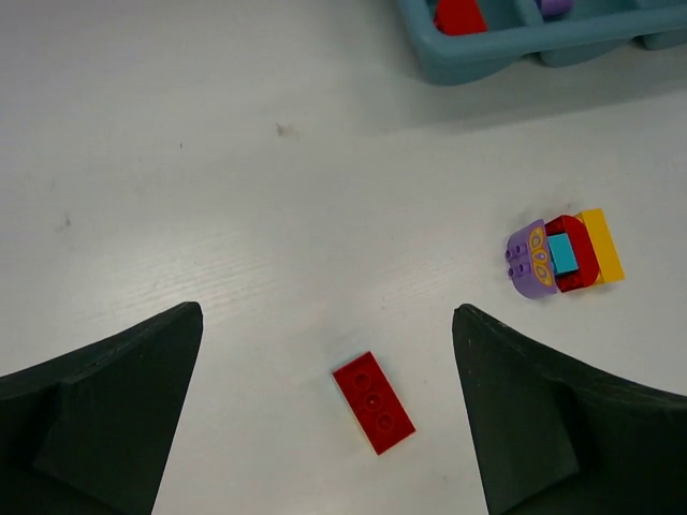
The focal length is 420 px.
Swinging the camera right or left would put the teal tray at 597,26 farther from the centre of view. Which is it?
left
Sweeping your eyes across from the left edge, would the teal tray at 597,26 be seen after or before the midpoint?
after
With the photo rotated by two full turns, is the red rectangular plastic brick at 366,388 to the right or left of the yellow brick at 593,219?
left
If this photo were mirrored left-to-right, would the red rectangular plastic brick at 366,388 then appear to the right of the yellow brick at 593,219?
yes
